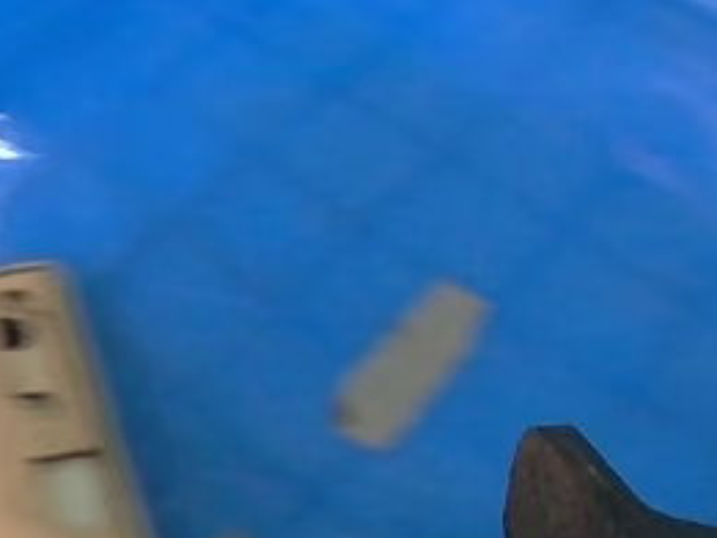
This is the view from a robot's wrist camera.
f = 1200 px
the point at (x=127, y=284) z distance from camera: 29 cm
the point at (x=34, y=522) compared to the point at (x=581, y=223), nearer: The point at (x=34, y=522)
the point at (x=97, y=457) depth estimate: 24 cm
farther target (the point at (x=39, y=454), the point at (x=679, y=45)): The point at (x=679, y=45)
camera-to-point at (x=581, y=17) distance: 37 cm
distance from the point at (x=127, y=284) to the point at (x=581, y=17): 16 cm
